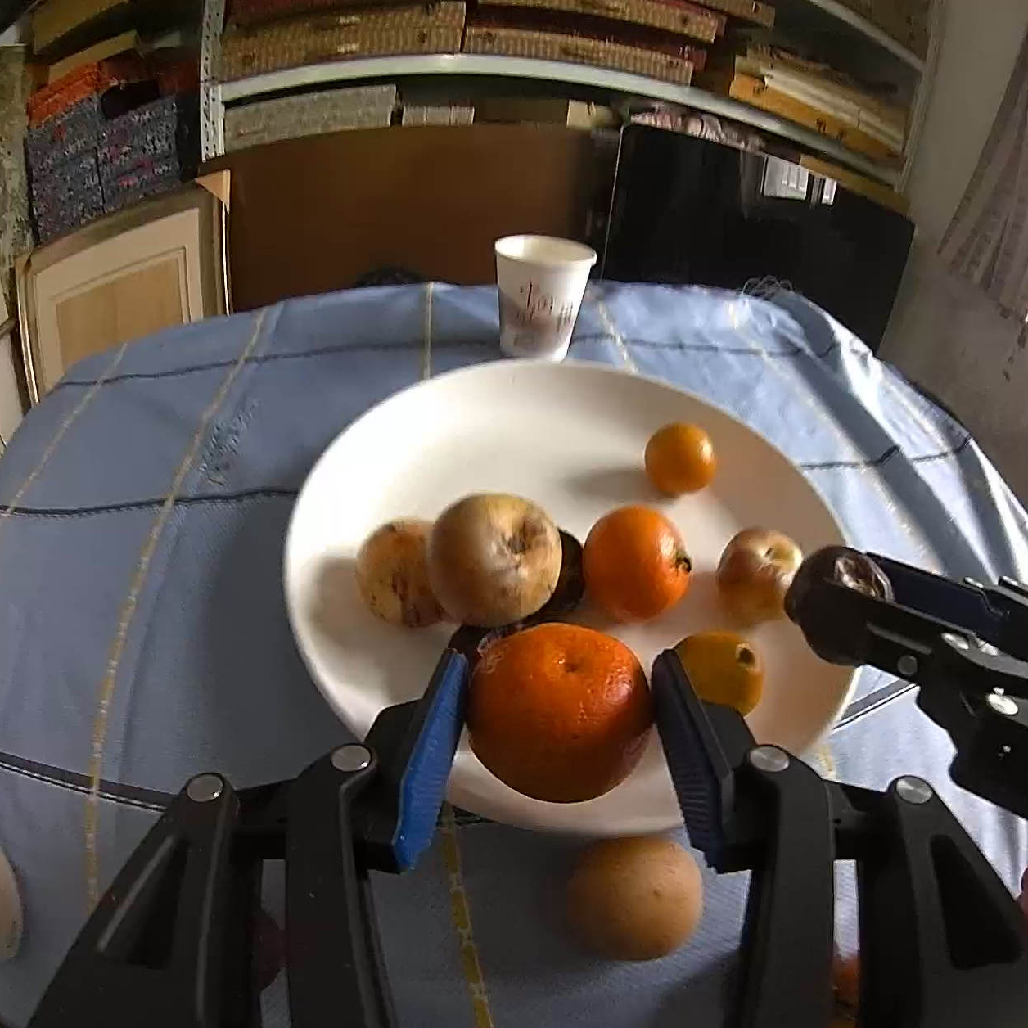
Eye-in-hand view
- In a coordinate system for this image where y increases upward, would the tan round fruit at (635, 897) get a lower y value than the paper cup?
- Yes
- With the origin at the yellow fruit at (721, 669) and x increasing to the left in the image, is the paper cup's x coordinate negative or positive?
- Positive
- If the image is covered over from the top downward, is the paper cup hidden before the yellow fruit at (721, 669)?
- Yes
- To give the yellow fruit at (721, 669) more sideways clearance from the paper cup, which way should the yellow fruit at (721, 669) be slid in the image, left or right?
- Right
